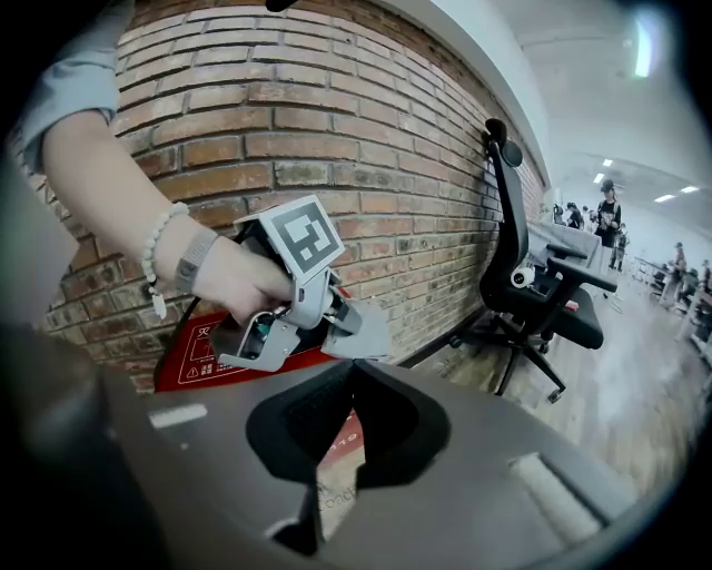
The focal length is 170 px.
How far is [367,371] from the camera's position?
92 millimetres

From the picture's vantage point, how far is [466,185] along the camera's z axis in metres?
0.559

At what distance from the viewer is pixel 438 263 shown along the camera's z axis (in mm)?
612

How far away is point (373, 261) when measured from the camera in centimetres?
45.5

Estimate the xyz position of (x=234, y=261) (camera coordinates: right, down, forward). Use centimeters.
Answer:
(-10.1, -1.6, 12.1)

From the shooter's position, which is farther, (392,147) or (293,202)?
(392,147)

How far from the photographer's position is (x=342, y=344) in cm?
21.5

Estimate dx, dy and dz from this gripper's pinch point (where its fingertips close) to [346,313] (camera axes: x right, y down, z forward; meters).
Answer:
(-0.005, -0.014, 0.091)

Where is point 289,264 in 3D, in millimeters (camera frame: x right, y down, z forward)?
(-52, -12, 126)

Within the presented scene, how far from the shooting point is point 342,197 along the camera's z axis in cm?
35.6

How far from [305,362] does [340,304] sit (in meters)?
0.099

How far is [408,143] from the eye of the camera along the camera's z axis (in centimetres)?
38.2

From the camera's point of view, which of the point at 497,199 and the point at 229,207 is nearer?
the point at 229,207

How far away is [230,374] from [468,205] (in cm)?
89.2

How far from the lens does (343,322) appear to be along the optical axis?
0.196 m

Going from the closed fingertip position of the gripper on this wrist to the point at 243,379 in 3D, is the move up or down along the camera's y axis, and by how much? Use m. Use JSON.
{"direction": "down", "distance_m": 0.074}

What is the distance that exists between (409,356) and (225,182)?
0.890m

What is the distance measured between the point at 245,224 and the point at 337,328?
0.166 m

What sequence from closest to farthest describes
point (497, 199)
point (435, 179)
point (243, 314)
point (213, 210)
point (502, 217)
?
point (243, 314) < point (213, 210) < point (435, 179) < point (497, 199) < point (502, 217)

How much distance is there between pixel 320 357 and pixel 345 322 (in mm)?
69

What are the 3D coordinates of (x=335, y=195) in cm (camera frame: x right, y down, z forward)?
(-4.7, -18.7, 34.7)

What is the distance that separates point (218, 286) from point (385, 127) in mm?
487

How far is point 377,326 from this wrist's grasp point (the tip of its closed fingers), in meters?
0.154

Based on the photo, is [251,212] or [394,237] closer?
[251,212]

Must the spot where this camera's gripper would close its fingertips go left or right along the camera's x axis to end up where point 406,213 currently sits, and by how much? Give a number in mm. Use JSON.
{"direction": "right", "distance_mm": 152}

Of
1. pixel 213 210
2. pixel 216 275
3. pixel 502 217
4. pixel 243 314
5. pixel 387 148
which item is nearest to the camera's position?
pixel 216 275

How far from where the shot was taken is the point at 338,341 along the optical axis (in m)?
0.216
